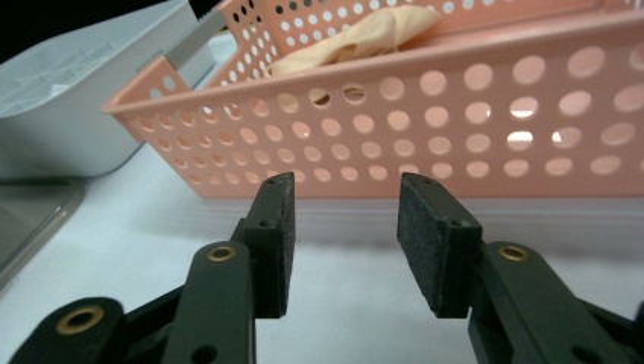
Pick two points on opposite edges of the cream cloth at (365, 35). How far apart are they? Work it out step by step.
Actual span ≈ 13.6 cm
Opposite edges: (284, 56), (439, 17)
Span in the image = √((439 − 284)² + (56 − 17)²) = 160 px
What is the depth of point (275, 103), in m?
0.145
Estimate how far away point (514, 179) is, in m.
0.145
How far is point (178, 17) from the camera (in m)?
0.360
